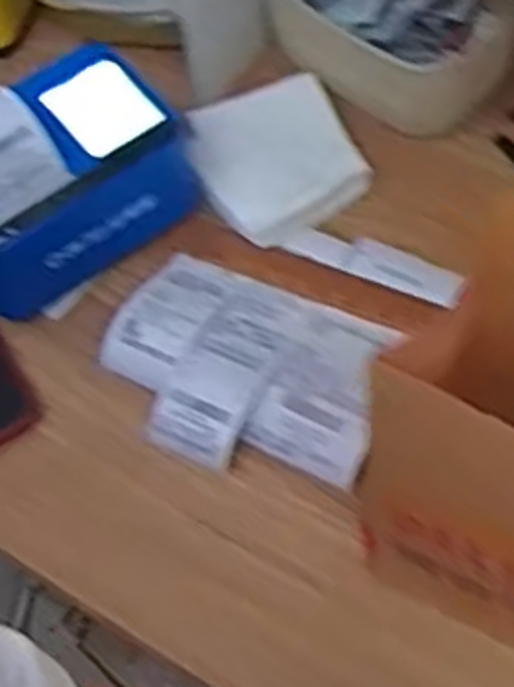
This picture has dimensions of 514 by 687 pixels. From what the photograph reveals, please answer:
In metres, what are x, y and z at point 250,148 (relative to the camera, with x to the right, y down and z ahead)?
(-0.006, -0.158, 0.893)

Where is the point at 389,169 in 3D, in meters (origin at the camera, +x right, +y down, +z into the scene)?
(0.112, -0.147, 0.934)

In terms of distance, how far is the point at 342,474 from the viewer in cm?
75.0

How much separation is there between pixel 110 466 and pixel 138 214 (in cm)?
19.0

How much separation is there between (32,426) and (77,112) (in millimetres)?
235

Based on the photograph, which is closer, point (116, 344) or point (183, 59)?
point (116, 344)

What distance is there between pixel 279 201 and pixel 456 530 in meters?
0.353

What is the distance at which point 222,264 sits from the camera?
2.820 feet

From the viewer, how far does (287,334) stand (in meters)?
0.804

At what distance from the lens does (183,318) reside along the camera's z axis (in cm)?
80.0

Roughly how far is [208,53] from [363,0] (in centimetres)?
14.5

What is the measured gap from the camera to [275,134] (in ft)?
2.929

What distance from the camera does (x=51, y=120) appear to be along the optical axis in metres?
0.813

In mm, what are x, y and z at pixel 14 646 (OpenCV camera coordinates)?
(-86, 107, 415)

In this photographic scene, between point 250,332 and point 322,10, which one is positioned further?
point 322,10

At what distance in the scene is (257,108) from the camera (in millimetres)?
910

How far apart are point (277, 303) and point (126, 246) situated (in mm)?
128

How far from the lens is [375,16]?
2.925 ft

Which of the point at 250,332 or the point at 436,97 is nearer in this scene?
the point at 250,332

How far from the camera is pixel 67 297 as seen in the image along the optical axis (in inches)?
34.11

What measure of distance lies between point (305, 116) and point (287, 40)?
0.257ft
